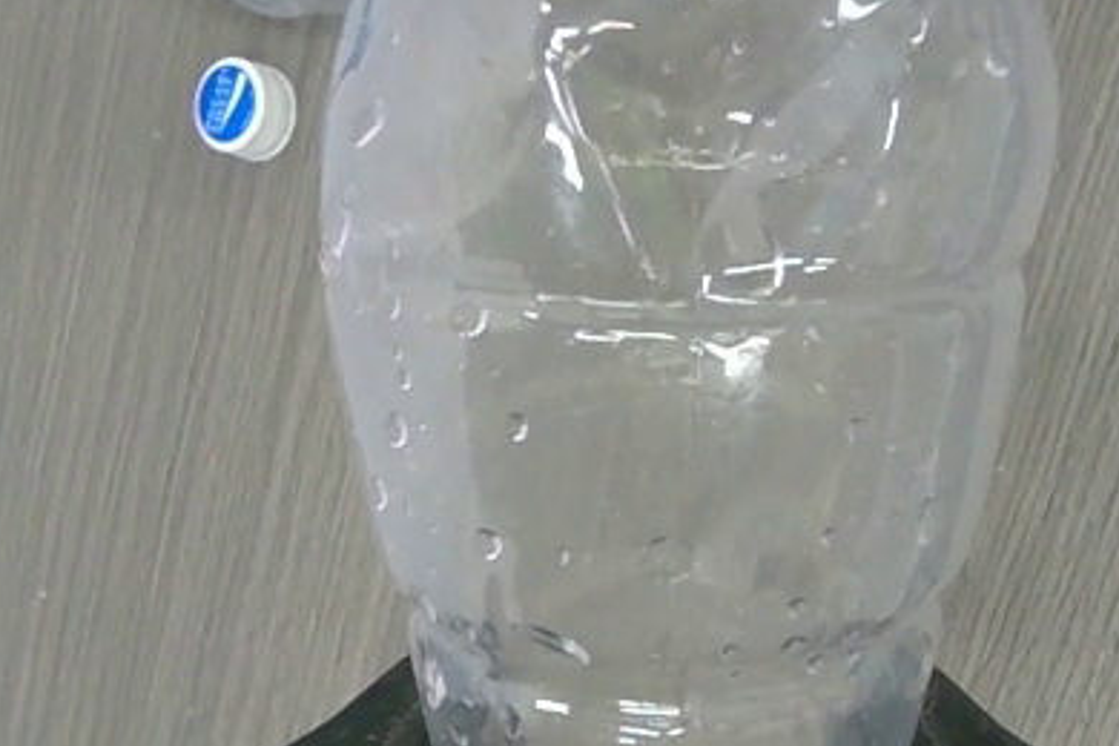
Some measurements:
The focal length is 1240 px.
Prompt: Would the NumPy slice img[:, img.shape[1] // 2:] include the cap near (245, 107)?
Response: No

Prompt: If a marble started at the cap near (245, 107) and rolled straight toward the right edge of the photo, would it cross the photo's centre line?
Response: Yes

